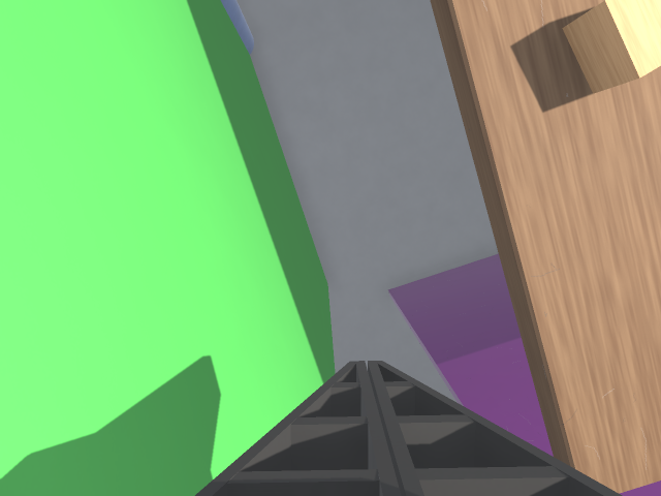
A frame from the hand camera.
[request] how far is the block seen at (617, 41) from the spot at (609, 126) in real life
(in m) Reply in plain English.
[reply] Measured point to point, the spot at (609, 126) and the block seen at (617, 41) are 0.055 metres apart.
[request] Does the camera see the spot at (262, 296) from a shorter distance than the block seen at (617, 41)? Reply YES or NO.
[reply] NO
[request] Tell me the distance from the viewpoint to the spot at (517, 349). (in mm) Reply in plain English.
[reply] Looking through the camera, the spot at (517, 349) is about 668 millimetres away.
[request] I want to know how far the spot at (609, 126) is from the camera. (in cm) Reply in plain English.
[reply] From the viewpoint of this photo, the spot at (609, 126) is 24.9 centimetres away.
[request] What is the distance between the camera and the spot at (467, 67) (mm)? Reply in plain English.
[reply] In camera coordinates, the spot at (467, 67) has a depth of 243 millimetres.
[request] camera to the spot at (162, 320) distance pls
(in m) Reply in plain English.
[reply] From the viewpoint of this photo, the spot at (162, 320) is 0.147 metres away.
